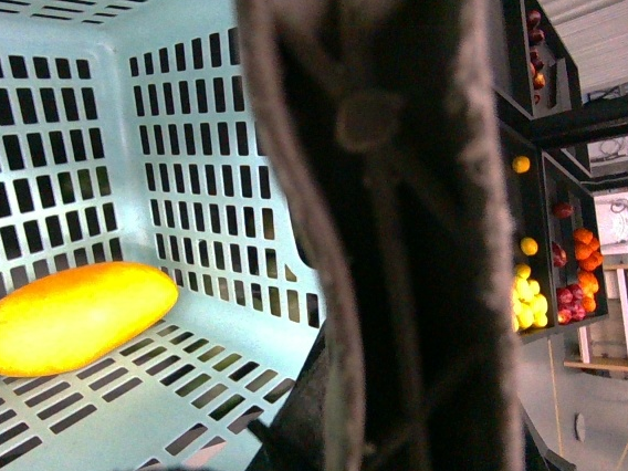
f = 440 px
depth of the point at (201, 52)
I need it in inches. about 10.6 inches
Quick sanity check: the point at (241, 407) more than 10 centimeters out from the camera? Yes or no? yes
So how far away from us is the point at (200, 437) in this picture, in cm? about 23.7 centimeters
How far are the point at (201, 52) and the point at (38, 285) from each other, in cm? about 17.3 centimeters
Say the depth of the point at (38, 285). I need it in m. about 0.262 meters
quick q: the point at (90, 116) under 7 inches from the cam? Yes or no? no
